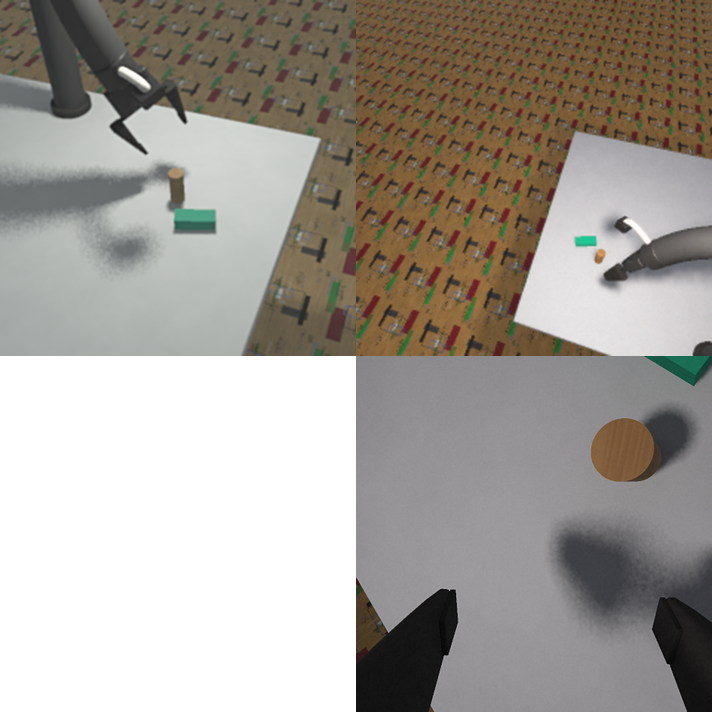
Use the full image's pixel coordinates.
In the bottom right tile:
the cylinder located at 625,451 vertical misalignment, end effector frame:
5.7 cm up
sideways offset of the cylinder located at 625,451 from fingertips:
3.0 cm right
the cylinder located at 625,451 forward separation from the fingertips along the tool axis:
3.5 cm
